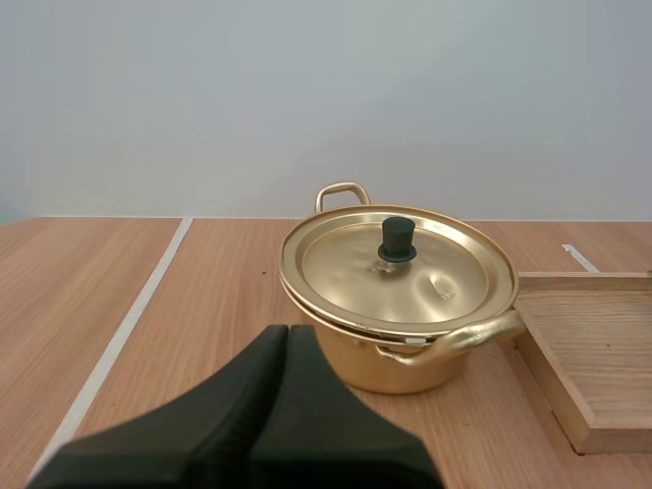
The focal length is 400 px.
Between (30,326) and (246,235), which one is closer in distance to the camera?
(30,326)

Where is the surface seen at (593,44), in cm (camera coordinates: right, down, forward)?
(26.8, -19.9, 40.2)

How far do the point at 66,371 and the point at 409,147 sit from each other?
15.14 inches

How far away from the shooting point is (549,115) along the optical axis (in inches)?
17.29

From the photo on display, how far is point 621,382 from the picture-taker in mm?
276

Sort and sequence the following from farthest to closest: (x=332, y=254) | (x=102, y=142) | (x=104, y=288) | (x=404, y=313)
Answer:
(x=102, y=142) > (x=104, y=288) > (x=332, y=254) > (x=404, y=313)

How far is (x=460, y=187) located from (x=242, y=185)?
0.863 ft

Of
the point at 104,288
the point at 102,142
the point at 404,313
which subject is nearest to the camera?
the point at 404,313

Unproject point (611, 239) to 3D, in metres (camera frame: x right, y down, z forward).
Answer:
(0.335, 0.002, 0.470)

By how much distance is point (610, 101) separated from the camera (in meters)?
0.433

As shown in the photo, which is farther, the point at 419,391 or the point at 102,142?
the point at 102,142

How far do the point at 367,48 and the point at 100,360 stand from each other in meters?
0.367

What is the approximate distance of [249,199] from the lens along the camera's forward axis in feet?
1.583

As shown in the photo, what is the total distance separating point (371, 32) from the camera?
0.392m

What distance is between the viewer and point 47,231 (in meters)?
0.453

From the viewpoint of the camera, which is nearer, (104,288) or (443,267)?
(443,267)

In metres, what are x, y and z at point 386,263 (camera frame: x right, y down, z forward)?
(0.039, 0.017, 0.279)

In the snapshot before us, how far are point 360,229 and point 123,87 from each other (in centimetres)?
29.6

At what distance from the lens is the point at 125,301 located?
1.161 feet

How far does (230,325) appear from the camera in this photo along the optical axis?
12.98 inches

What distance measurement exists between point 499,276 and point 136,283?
12.54 inches

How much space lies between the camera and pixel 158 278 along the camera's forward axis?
384mm

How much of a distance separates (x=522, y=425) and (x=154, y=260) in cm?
35.8
